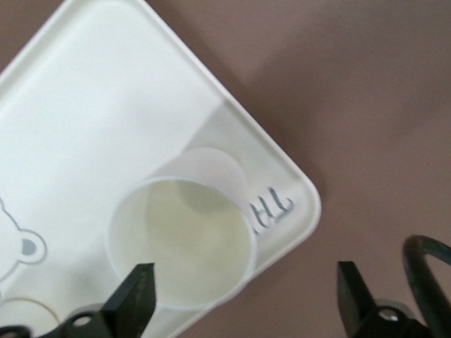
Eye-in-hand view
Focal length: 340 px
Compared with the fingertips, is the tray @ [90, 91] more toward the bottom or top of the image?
top
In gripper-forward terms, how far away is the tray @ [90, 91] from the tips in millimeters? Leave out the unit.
81
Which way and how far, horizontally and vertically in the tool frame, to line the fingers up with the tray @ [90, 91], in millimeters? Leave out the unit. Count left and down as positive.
(110, -88)
